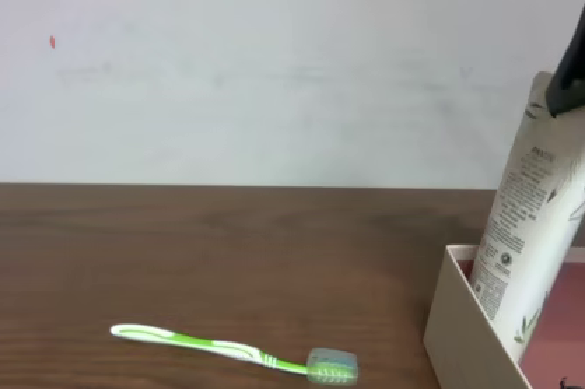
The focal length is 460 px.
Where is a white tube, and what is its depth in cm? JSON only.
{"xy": [564, 144], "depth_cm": 23.4}
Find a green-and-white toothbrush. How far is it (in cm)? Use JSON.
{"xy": [330, 370], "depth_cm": 31.9}
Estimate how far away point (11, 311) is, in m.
0.365
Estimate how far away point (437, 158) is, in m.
0.627
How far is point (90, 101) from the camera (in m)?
0.530
